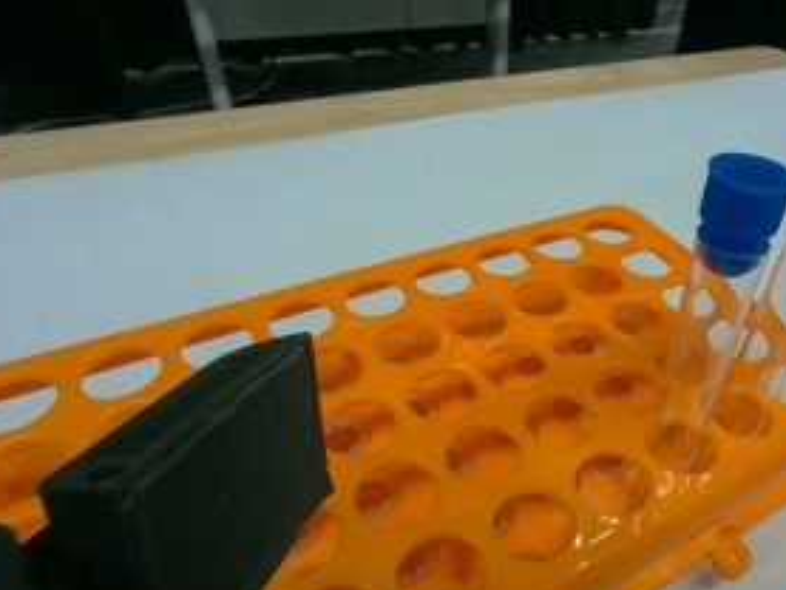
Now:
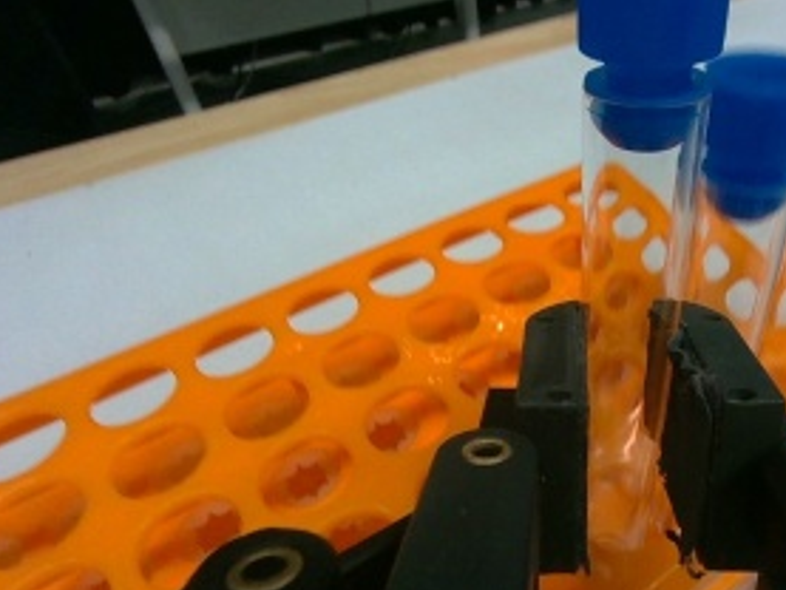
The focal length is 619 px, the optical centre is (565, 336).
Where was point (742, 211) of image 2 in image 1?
[723, 267]
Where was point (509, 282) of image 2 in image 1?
[529, 296]
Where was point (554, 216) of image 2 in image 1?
[574, 247]
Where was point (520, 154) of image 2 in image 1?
[544, 187]
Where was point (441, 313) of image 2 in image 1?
[473, 314]
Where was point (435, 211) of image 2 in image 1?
[463, 227]
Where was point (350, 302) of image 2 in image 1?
[399, 295]
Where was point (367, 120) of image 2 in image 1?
[409, 137]
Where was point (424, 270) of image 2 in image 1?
[462, 277]
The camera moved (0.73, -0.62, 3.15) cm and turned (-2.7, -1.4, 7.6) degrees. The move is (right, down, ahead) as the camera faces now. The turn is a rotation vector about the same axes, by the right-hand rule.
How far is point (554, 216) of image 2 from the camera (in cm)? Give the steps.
Same point in image 1: (574, 247)
Lens distortion: small
Corrected for the turn = (574, 247) rotated by (2.7, 1.4, -7.6) degrees = (575, 216)
Parallax in x = 575 - 554 = 21 px
Pixels from centre = 575 - 565 = 10 px
Depth = (focal length · move right - pixels from centre · move ahead) / parallax = (619 · 0.73 - 10 · 3.15) / 21 = (451.87 - 31.5) / 21 = 420.37 / 21 = 20.0 cm
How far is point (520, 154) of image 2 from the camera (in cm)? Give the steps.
Same point in image 1: (544, 187)
Lens distortion: small
Corrected for the turn = (544, 187) rotated by (2.7, 1.4, -7.6) degrees = (537, 159)
Parallax in x = 537 - 520 = 17 px
Pixels from centre = 537 - 565 = -28 px
Depth = (focal length · move right - pixels from centre · move ahead) / parallax = (619 · 0.73 - (-28) · 3.15) / 17 = (451.87 - (-88.2)) / 17 = 540.07 / 17 = 31.8 cm
